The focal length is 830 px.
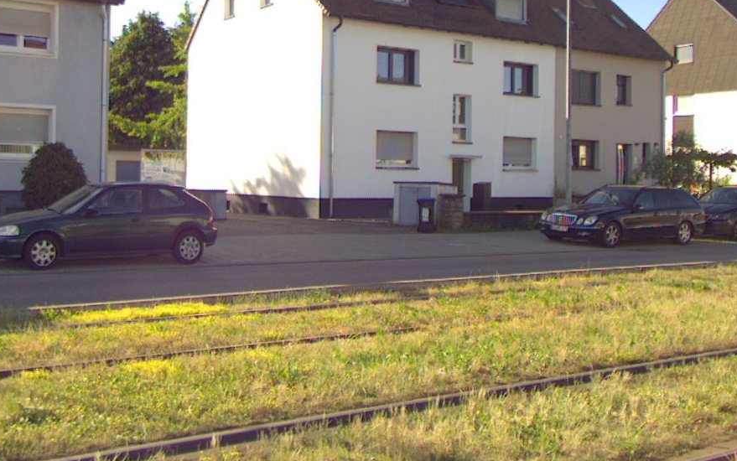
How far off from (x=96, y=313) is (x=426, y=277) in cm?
582

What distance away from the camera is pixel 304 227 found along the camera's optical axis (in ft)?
72.6

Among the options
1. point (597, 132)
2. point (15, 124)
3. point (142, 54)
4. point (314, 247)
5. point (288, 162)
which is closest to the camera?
point (314, 247)

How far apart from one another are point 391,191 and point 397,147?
5.44 m

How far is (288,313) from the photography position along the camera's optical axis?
8.81 m

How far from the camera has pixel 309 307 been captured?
923 centimetres

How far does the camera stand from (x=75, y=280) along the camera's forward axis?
11.6m

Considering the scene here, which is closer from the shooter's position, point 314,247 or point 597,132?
point 314,247

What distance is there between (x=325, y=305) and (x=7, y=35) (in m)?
20.3

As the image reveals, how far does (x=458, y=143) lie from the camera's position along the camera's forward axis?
31674 millimetres

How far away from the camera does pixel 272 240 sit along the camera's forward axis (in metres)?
18.3

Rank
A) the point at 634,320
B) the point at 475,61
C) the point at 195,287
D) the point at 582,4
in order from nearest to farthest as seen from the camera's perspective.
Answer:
the point at 634,320 → the point at 195,287 → the point at 475,61 → the point at 582,4

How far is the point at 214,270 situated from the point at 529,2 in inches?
1044

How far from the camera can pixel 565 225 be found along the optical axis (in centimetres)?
2151

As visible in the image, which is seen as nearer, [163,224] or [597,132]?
[163,224]

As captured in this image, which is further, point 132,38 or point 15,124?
point 132,38

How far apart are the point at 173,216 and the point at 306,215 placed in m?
13.6

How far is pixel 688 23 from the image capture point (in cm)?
4962

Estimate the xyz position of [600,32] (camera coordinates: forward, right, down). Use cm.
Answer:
(3717, 973, -823)

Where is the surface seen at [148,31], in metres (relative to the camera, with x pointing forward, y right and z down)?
(51.17, -14.14, -12.33)

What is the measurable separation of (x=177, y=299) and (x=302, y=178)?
19332 mm

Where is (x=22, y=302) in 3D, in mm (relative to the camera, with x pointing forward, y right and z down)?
(9236, -4047, 833)

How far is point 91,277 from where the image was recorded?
11.9 metres
